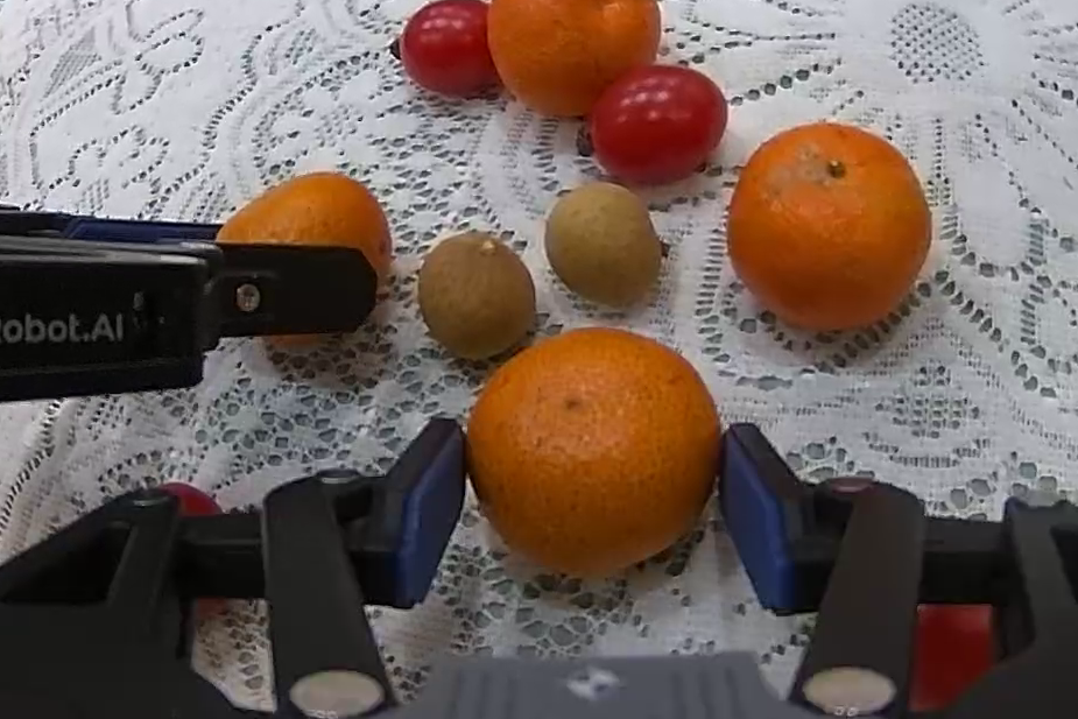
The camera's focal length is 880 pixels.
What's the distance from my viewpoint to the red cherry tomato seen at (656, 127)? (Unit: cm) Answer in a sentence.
I'd say 21.0 cm.
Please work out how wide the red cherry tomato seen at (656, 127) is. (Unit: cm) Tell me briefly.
Just about 3.4 cm.
